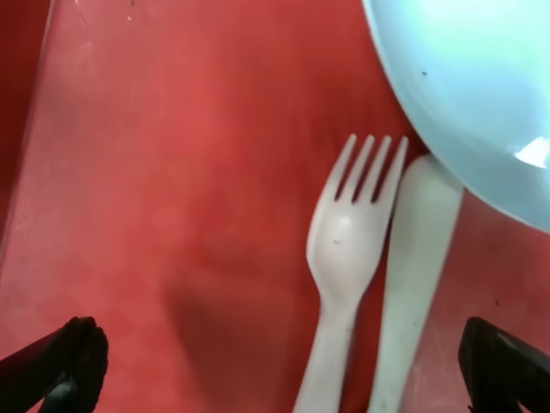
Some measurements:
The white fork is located 1.6 inches from the end effector's fingertips.
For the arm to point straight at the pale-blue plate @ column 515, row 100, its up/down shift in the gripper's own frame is 2.0 inches up.
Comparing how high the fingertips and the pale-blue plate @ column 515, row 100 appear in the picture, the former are lower.
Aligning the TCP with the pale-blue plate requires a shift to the right.
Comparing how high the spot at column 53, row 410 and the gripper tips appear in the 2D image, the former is lower.
